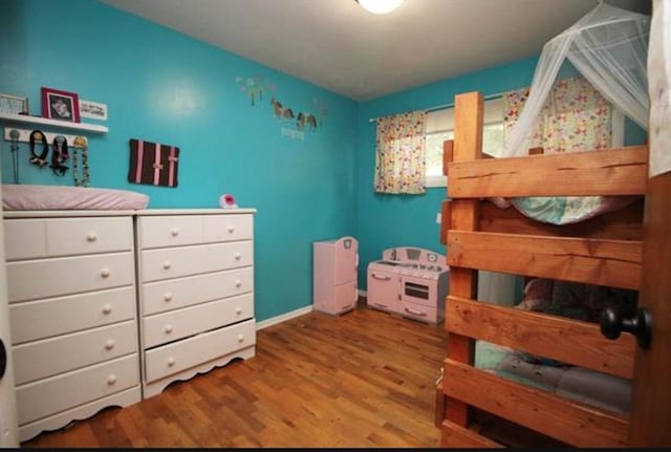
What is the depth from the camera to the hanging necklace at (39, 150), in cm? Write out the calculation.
Edge pixels: (38, 130), (39, 167)
Physical span across the line of sight ≈ 22.1 cm
Apparent span = √((39 − 38)² + (167 − 130)²) = 37 px
Focal length ≈ 290 px
Distance = focal length × physical span ÷ apparent span = 290 × 22.1 ÷ 37 = 173.2 cm
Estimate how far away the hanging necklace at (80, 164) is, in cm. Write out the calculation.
Edge pixels: (79, 135), (82, 186)
Physical span across the line of sight ≈ 32.9 cm
Apparent span = √((82 − 79)² + (186 − 135)²) = 51 px
Distance = focal length × physical span ÷ apparent span = 290 × 32.9 ÷ 51 = 187.1 cm
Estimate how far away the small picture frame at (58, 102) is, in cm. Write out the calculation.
Edge pixels: (41, 104), (79, 104)
Physical span across the line of sight ≈ 23.5 cm
Apparent span = 79 − 41 = 38 px
Distance = focal length × physical span ÷ apparent span = 290 × 23.5 ÷ 38 = 179.3 cm
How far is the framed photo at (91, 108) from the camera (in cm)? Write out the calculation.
Edge pixels: (79, 108), (107, 112)
Physical span across the line of sight ≈ 18.7 cm
Apparent span = √((107 − 79)² + (112 − 108)²) = 28 px
Distance = focal length × physical span ÷ apparent span = 290 × 18.7 ÷ 28 = 193.7 cm
